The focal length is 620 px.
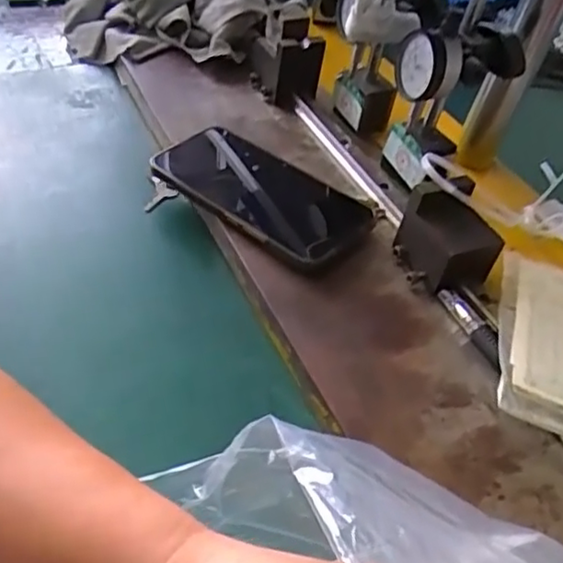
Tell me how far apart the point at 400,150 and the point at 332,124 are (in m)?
0.074

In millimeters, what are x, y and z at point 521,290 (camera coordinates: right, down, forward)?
(145, 7, 405)

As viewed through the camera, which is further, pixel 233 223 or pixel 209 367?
pixel 233 223

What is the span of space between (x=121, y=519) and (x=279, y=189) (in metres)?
0.339

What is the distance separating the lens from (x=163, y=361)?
38.9 centimetres

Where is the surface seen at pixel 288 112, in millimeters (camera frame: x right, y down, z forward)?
(4, -144, 567)

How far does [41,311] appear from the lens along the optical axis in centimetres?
40.6

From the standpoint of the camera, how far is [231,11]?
0.595m

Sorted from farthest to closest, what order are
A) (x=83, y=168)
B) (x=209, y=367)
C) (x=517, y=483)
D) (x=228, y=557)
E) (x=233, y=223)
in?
(x=83, y=168) > (x=233, y=223) > (x=209, y=367) > (x=517, y=483) > (x=228, y=557)

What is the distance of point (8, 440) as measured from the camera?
0.251m

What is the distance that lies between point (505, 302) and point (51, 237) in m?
0.313

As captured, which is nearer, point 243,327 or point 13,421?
point 13,421

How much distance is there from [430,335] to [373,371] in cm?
4.9

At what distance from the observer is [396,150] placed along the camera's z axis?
0.497 m

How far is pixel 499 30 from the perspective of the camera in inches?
17.87

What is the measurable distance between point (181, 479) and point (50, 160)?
33.9 centimetres

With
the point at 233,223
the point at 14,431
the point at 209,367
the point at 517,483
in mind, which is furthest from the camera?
the point at 233,223

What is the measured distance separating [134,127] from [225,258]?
19.8 cm

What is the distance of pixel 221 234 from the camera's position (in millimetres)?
451

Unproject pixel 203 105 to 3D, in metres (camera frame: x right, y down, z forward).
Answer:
(-0.069, -0.150, 0.555)

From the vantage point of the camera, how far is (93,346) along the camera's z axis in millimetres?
393

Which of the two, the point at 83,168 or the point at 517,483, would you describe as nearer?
the point at 517,483

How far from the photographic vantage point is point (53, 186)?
493 mm
